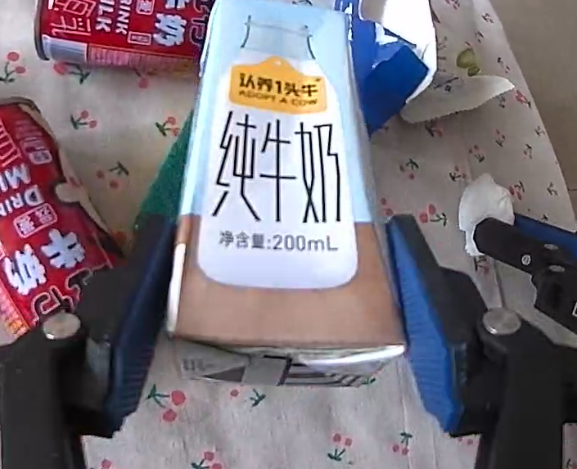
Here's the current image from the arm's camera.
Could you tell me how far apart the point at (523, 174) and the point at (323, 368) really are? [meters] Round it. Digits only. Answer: 0.26
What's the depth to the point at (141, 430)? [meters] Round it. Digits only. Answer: 0.18
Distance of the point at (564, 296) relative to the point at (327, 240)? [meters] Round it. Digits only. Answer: 0.12
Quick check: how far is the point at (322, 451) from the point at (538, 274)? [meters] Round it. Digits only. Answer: 0.12
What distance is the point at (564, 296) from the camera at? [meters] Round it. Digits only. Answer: 0.17
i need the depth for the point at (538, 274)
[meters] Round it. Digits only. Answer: 0.19
